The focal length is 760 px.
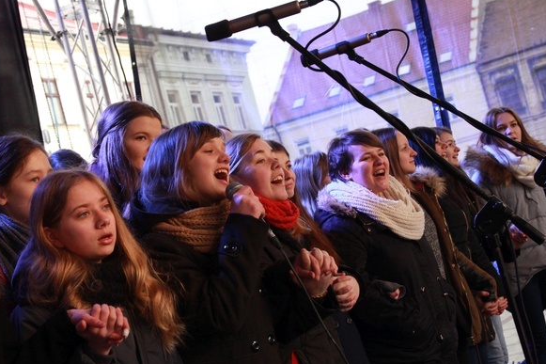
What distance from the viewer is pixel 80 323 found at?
5.52 feet

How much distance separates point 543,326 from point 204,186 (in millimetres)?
2483

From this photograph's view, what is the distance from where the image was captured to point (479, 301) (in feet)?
11.5

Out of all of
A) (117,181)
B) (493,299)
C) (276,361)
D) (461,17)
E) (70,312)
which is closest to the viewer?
(70,312)

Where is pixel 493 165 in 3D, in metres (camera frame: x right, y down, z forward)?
(1.25, -0.10, 4.33)

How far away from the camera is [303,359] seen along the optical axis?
2.27m

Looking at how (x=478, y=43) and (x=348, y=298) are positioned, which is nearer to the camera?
(x=348, y=298)

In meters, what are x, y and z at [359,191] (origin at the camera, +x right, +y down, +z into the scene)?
(0.35, 0.04, 3.11)

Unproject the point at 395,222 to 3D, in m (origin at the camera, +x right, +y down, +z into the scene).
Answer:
(0.49, 0.16, 3.04)

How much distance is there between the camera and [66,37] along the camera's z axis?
208 inches

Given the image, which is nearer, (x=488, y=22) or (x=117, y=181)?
(x=117, y=181)

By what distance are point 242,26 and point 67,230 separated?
0.94 metres

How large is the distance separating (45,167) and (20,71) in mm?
1511

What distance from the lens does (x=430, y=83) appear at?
16.7 ft

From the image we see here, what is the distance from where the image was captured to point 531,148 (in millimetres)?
2863

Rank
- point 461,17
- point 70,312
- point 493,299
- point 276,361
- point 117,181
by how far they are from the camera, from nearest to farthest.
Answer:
point 70,312 → point 276,361 → point 117,181 → point 493,299 → point 461,17

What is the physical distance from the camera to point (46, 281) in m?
1.90

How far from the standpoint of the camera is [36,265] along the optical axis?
1942 mm

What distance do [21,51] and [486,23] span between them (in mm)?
3067

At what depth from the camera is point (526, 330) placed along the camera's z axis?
358 centimetres

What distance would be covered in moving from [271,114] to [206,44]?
769mm

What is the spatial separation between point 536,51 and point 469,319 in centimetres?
253
